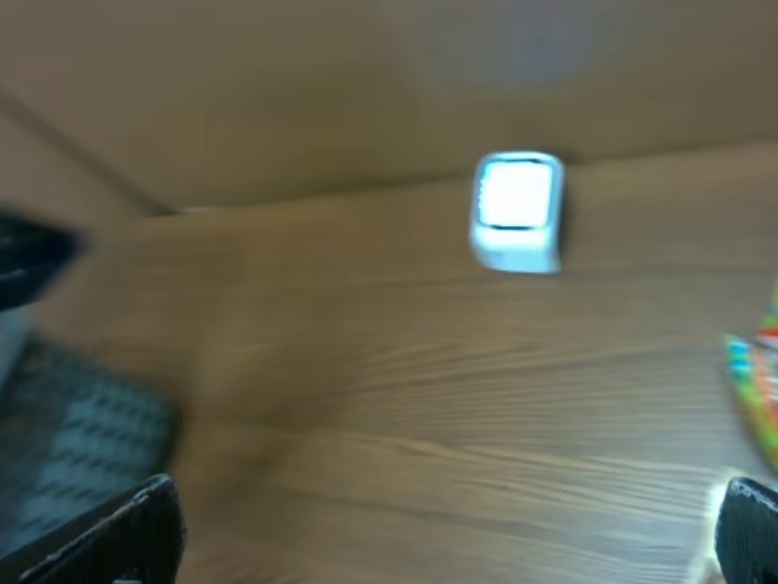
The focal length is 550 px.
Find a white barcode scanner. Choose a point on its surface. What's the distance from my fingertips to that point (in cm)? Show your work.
Where the fingertips would meet: pixel (446, 507), depth ~ 9.5 cm
White barcode scanner: pixel (518, 176), depth ~ 64.4 cm
Ahead = object depth - fingertip depth = 64.4 - 9.5 = 54.9 cm
Right of the fingertips ~ 8.2 cm
Down from the fingertips ~ -18.4 cm
Total distance = sqrt(ahead**2 + right**2 + down**2) = sqrt(54.9**2 + 8.2**2 + (-18.4)**2) = 58.5 cm
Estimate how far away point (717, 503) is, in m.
0.496
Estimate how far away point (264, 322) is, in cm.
82.4
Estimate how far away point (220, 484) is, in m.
0.725
